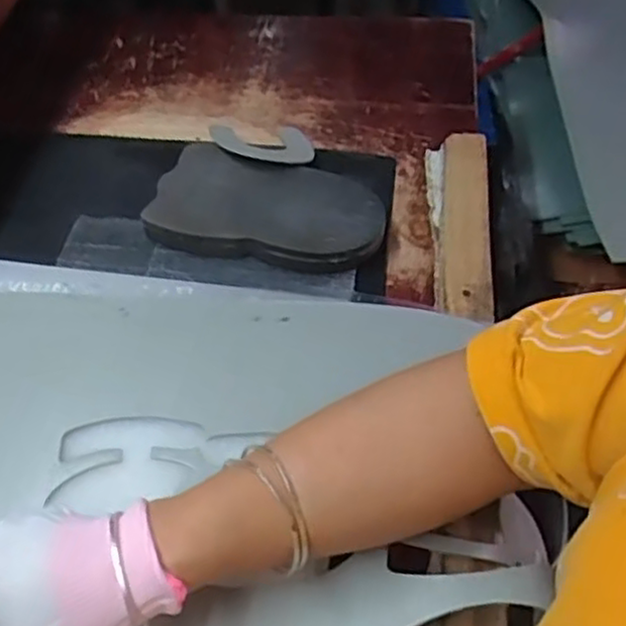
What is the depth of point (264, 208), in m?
0.57
